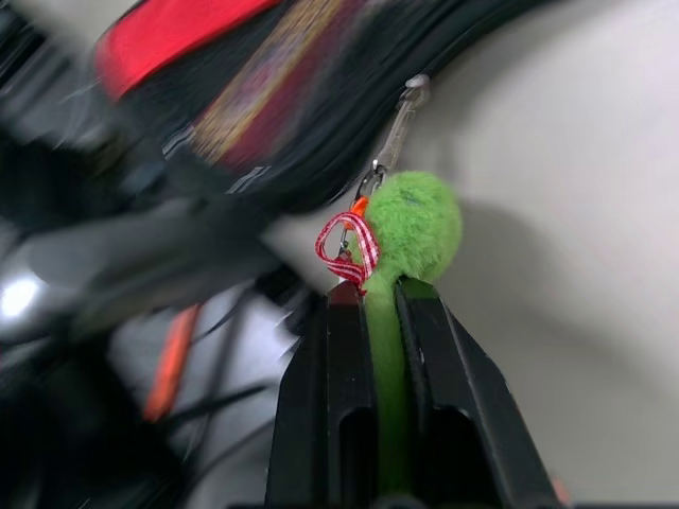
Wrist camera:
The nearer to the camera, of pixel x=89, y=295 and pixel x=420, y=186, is pixel x=420, y=186.
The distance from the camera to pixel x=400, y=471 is 67 mm.
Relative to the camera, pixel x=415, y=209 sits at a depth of 95 mm.
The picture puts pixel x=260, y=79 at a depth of 148 mm.
